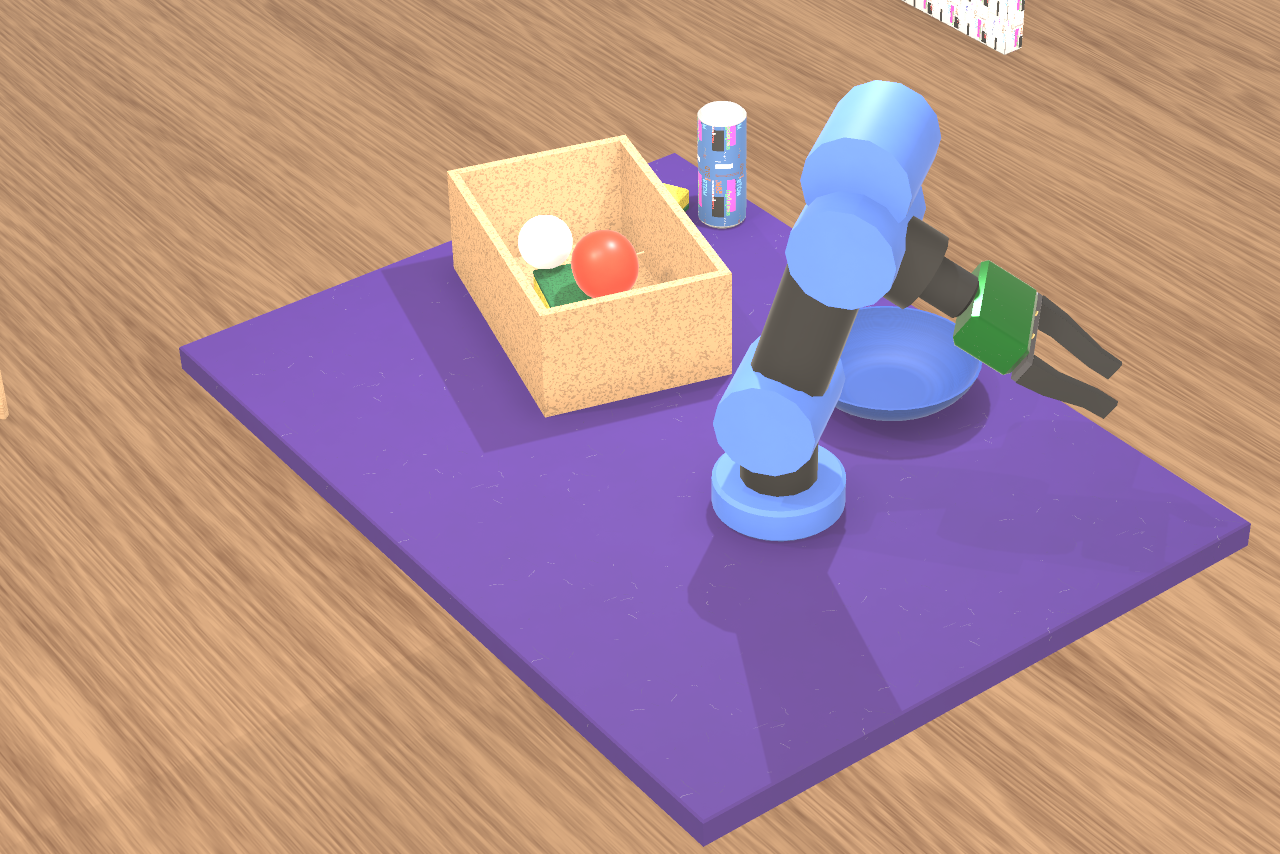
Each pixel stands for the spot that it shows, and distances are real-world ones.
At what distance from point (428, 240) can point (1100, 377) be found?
3.868 feet

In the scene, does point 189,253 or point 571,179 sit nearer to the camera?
point 571,179

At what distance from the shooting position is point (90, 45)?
5.15 m

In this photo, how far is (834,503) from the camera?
8.012ft

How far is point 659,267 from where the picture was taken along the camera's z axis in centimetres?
278.1

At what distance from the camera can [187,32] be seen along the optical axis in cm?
518.8

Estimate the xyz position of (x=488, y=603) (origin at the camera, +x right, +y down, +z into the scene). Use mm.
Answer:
(-137, 159, 2376)

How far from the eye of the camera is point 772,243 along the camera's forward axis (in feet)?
9.40

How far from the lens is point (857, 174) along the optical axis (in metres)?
2.19

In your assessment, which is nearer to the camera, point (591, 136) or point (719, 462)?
point (719, 462)

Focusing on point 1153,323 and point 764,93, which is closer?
point 1153,323

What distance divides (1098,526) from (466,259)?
29.14 inches

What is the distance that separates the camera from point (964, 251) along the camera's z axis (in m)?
4.47

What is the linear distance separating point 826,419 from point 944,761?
116.6cm

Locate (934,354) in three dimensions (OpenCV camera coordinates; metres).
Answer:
(0.297, -0.073, 2.660)

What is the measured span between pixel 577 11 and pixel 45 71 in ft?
3.42

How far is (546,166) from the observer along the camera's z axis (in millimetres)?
2798
